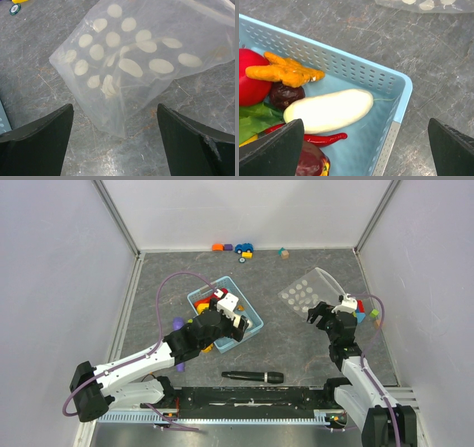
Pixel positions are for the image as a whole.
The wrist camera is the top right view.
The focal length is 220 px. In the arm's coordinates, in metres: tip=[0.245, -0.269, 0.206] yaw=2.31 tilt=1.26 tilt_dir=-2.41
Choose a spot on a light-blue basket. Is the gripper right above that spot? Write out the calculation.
Light-blue basket: pixel (403, 84)
Spot straight below the gripper: (364, 155)
Offset right in the picture ≈ 0.051 m
Offset up in the picture ≈ 0.082 m
Picture right, in the arm's axes = (cos(yaw), sin(yaw)) = (cos(2.31), sin(2.31)) = (-0.674, 0.739)
Picture up, in the arm's axes = (-sin(yaw), cos(yaw)) = (-0.739, -0.674)
Move = offset right × picture right + offset up × picture up = 0.051 × (-0.674, 0.739) + 0.082 × (-0.739, -0.674) = (-0.095, -0.018) m
New position = tip + move = (0.245, -0.269) + (-0.095, -0.018) = (0.150, -0.287) m
Length of the move = √((-0.095)² + (-0.018)²) = 0.097 m
Lined up (within 0.02 m)? 0.097 ≥ 0.02, so no
